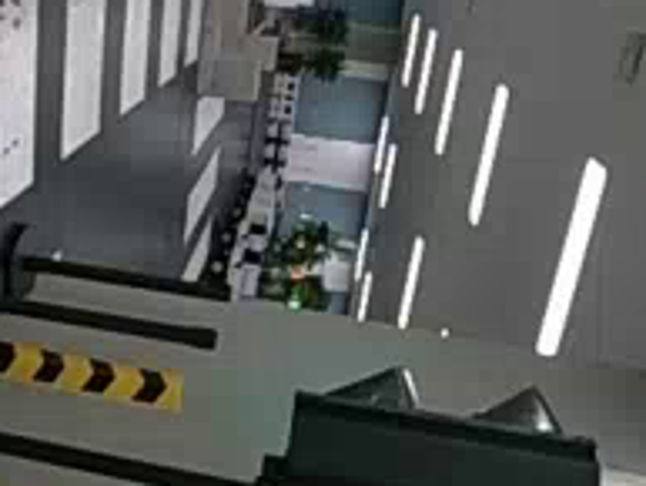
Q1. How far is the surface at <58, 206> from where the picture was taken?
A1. 326 cm from the camera.

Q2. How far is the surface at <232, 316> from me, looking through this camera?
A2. Approximately 312 cm.

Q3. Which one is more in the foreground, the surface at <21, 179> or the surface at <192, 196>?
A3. The surface at <21, 179> is closest.

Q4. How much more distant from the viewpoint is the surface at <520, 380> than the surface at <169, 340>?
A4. 59 cm more distance.

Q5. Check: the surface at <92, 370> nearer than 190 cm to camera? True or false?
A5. False

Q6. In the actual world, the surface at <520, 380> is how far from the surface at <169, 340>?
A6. They're about 142 cm apart.

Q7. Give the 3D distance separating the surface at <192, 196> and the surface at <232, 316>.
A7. Just about 434 cm.

